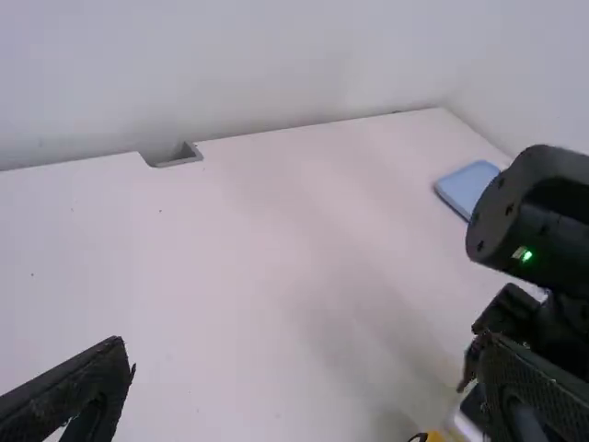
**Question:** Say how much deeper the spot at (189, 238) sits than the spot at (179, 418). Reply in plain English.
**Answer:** Approximately 10.3 centimetres.

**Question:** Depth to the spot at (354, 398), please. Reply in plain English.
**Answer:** The depth is 29.3 centimetres.

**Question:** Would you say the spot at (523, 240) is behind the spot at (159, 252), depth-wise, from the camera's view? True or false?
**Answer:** False

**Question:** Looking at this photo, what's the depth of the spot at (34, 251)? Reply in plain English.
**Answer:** It's about 27.0 centimetres away.

